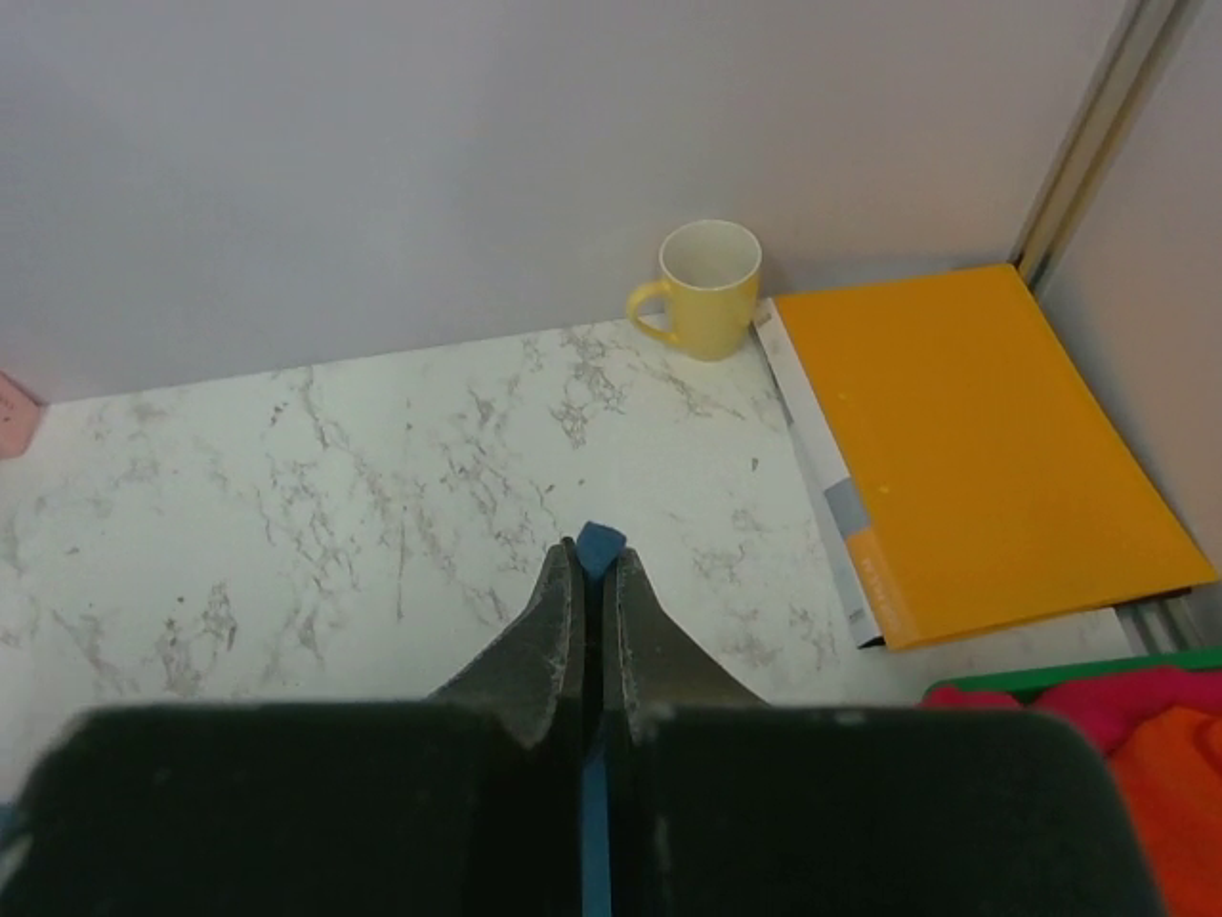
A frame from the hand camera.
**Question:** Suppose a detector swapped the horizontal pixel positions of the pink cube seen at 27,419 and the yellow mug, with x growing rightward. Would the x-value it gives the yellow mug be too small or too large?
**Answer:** too small

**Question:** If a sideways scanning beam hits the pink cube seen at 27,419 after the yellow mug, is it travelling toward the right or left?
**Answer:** left

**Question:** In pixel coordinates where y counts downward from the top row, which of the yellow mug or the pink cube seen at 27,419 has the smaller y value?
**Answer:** the yellow mug

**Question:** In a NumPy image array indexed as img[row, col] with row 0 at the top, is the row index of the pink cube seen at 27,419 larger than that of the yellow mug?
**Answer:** yes

